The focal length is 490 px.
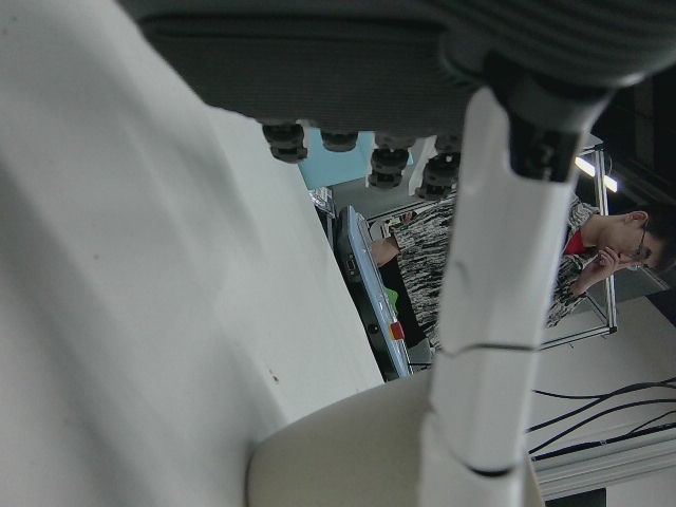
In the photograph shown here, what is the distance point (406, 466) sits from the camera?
0.173m

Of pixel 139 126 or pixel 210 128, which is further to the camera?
pixel 210 128

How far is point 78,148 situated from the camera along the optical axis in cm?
15.5

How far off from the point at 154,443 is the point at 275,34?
12.3 cm

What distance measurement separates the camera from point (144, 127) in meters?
0.205

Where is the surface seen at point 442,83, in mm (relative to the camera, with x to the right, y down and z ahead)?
(19, -32, 92)

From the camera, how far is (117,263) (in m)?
0.158

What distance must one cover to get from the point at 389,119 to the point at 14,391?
0.100 meters

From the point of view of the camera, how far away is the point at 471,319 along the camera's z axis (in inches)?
3.53

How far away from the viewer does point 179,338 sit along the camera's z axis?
0.181 meters

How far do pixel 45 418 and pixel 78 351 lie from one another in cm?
2.1

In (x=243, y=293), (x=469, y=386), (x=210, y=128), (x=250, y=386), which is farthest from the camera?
(x=210, y=128)

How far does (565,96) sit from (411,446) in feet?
0.455

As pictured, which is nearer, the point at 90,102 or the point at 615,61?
the point at 615,61

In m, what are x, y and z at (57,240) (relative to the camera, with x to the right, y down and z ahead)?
(-0.078, -0.003, 0.134)

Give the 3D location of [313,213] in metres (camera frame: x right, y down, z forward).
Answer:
(-0.029, -0.041, 0.533)

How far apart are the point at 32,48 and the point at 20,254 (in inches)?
2.76

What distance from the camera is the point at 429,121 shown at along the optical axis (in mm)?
102

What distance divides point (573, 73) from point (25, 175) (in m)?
0.132

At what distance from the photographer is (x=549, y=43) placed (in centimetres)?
7.1

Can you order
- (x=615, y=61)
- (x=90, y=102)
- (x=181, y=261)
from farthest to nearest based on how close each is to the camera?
(x=181, y=261)
(x=90, y=102)
(x=615, y=61)

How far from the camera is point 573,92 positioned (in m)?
0.075

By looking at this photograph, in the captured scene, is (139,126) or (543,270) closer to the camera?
(543,270)
